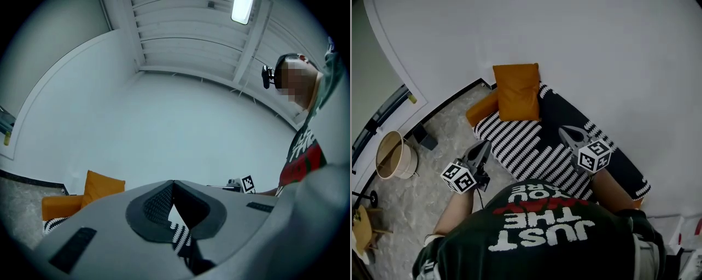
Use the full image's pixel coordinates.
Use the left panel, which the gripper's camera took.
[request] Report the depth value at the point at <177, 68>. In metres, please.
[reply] Around 1.152m
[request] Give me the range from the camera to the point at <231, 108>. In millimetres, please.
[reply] Around 1089mm
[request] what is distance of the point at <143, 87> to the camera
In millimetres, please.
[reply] Around 1212mm
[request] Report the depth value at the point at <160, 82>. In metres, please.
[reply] Around 1.262m
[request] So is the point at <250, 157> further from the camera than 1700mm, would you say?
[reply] Nope
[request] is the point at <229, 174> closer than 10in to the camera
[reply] Nope
